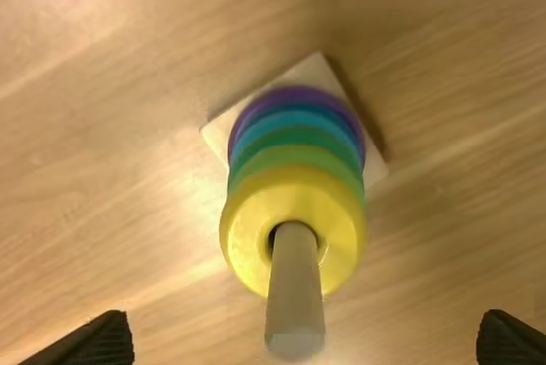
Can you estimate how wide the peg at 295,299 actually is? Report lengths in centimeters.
1.3 centimeters.
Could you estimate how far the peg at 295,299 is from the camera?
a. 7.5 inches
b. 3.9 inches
b.
